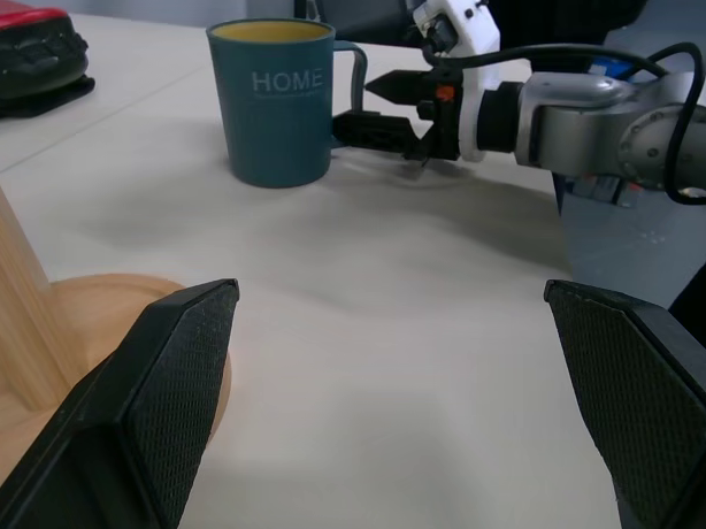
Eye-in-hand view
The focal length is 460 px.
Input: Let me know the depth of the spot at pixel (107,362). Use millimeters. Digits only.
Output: 65
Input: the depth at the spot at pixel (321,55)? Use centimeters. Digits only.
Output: 27.3
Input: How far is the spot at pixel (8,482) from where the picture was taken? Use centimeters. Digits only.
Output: 5.2
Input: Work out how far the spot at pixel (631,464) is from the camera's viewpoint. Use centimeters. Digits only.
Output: 7.2
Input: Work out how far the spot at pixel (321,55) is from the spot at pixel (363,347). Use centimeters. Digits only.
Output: 17.9
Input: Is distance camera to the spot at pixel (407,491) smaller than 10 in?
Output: yes
